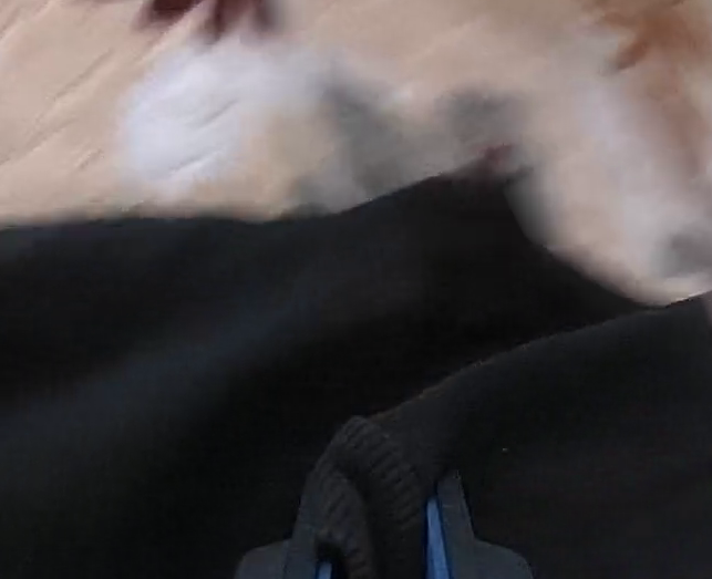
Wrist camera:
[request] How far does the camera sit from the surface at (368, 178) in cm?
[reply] 19.2cm.
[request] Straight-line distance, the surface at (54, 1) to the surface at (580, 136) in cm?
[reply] 19.2cm.
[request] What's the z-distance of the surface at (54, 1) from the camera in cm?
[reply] 16.0cm.
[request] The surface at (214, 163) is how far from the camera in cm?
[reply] 16.7cm.
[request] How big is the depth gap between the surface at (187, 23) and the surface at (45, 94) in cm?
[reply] 2.7cm.
